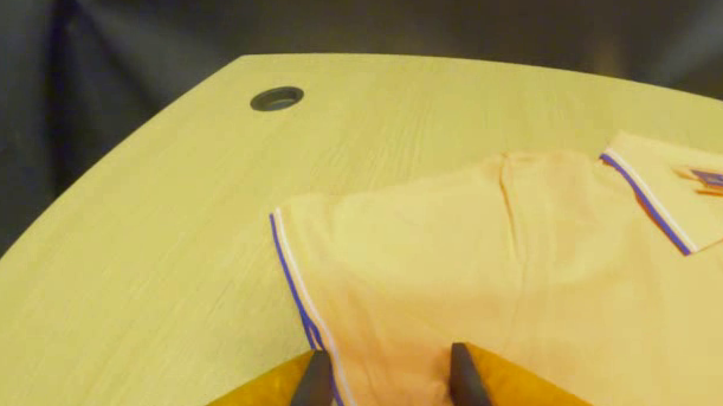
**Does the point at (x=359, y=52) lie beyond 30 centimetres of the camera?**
Yes.

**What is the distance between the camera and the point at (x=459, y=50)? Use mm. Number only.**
418

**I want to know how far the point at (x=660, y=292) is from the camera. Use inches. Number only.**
5.6

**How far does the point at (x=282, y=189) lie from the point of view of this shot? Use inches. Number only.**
9.5

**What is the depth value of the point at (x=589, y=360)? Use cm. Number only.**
12.7

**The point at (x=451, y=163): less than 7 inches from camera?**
No.

